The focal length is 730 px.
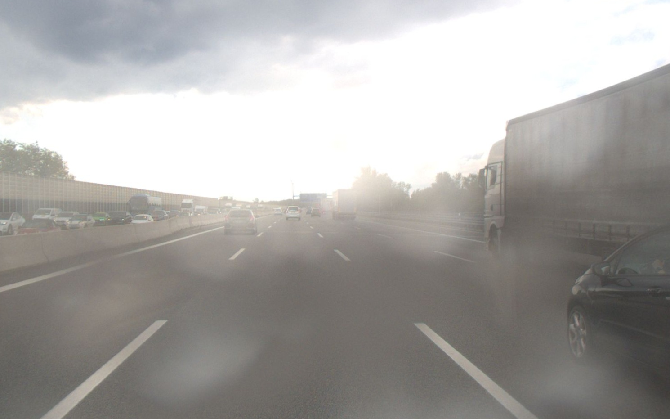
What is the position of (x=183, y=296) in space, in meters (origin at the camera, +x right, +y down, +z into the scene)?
(-2.71, 1.49, 12.93)

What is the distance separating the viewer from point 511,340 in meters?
8.94

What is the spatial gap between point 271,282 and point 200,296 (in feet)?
9.00

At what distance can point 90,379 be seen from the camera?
656cm

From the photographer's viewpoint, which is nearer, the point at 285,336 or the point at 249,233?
the point at 285,336

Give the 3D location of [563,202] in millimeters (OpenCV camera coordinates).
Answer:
(5505, -153, 17743)

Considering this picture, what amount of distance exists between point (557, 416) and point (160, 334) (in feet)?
16.8

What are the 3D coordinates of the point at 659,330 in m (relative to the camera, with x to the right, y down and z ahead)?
(2.59, 0.92, 5.90)

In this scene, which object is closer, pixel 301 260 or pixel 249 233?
pixel 301 260

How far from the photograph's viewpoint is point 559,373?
7.03 m

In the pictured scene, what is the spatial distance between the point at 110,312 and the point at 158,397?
5230 mm

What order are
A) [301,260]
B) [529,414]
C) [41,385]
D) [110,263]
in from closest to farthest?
1. [529,414]
2. [41,385]
3. [110,263]
4. [301,260]

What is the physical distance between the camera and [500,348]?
27.5ft

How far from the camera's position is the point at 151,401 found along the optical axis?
5973 millimetres

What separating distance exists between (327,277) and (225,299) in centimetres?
426

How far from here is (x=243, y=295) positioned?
13046mm

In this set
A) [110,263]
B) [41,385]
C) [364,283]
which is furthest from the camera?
[110,263]

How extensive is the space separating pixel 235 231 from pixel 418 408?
112 ft

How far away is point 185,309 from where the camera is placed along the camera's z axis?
11294 mm

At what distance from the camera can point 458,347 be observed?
8.40 meters

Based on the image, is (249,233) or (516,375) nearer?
(516,375)

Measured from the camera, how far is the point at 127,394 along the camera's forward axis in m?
6.07

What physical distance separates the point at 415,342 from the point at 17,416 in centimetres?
468
